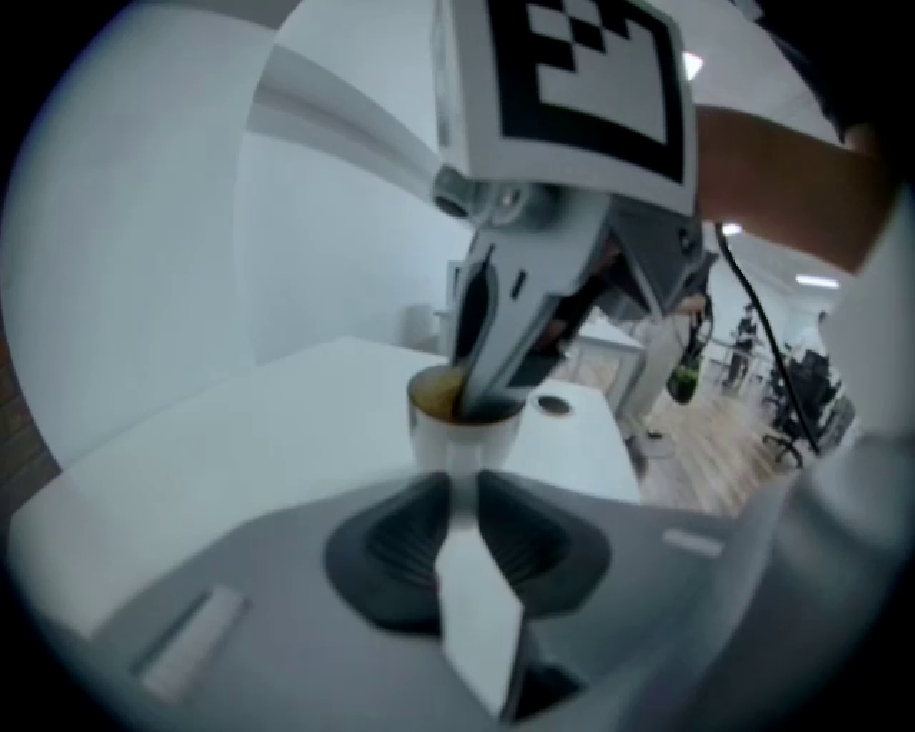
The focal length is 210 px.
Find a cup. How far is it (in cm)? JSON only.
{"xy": [449, 435], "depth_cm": 11.3}
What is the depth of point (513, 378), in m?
0.106
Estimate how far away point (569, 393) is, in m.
0.325
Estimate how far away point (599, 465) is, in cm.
19.0
